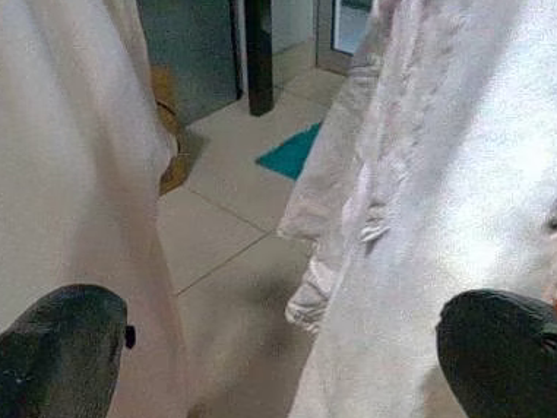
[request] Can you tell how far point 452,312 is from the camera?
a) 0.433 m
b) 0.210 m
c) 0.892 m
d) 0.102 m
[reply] d
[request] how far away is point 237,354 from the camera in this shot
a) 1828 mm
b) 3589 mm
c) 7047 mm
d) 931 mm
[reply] d
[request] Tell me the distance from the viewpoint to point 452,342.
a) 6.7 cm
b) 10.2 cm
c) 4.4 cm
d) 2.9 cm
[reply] b
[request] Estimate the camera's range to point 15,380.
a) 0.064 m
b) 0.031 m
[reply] a
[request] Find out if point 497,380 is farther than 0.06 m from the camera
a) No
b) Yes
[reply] b
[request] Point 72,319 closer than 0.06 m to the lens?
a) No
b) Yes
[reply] a
